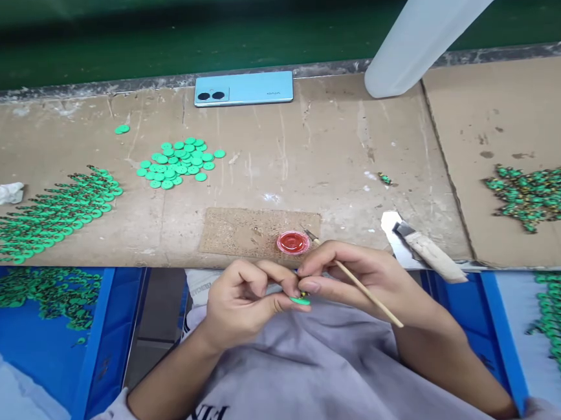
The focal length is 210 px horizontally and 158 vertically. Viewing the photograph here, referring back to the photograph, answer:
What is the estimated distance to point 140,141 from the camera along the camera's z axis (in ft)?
1.002

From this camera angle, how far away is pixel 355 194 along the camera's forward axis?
313 mm

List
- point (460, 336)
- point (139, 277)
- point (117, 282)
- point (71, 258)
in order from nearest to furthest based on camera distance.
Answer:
point (460, 336), point (71, 258), point (117, 282), point (139, 277)

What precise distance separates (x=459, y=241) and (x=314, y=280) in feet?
0.793

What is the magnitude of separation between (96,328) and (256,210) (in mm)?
422

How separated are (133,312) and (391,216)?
596mm

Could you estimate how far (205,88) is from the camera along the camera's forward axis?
328 mm

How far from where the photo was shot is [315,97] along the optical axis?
0.349m

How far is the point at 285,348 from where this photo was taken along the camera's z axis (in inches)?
11.67

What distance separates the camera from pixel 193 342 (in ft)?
0.655

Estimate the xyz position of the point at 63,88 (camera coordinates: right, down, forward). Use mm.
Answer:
(-399, -300, 314)

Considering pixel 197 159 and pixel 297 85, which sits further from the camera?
pixel 297 85

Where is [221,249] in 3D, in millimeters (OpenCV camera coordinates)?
(-84, 72, 275)

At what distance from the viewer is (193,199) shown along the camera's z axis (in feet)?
0.959

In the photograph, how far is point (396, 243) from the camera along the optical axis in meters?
0.304

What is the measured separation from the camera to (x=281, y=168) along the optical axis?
0.315 metres

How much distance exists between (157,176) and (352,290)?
313 millimetres

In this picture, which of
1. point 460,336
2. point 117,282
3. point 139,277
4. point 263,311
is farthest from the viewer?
point 139,277

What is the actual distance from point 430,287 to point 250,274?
0.529 meters

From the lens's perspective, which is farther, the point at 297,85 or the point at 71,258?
the point at 297,85

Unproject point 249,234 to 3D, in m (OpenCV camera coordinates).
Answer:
(-0.044, 0.045, 0.284)

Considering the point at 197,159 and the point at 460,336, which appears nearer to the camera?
the point at 460,336

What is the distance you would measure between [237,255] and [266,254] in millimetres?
39
